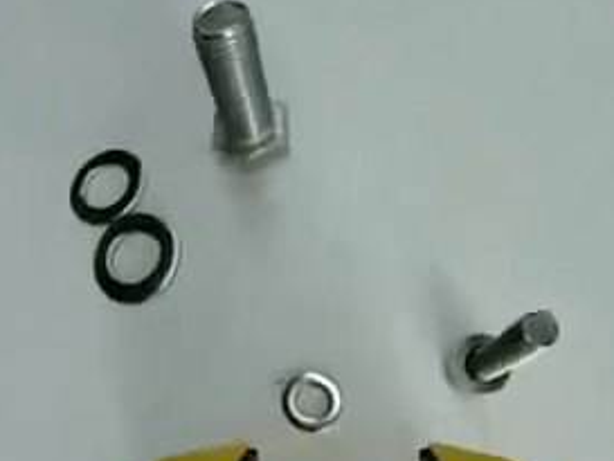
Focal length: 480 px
**Which way could the small shiny washer at pixel (309, 385) slide in the image and risk hitting the small steel washer at pixel (113, 160), left or right? Answer in JSON.**
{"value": "left"}

**Does a tool sliding straight from the small steel washer at pixel (113, 160) to the small shiny washer at pixel (309, 385) move toward the image's right edge? Answer in JSON.**
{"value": "yes"}

